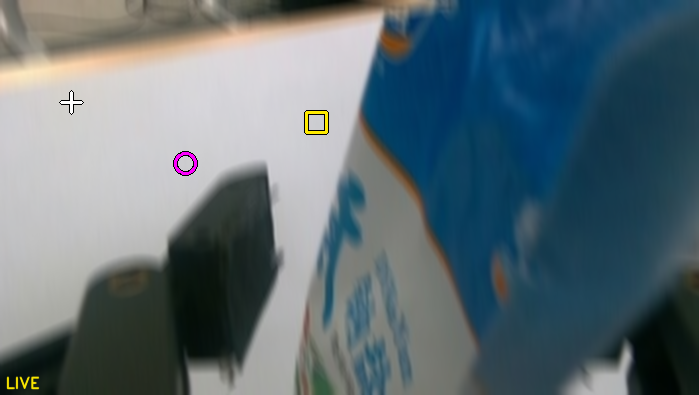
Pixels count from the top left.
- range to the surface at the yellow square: 34.5 centimeters.
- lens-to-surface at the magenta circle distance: 28.0 centimeters.
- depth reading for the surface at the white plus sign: 30.0 centimeters.
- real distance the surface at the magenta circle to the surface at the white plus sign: 9.8 centimeters.
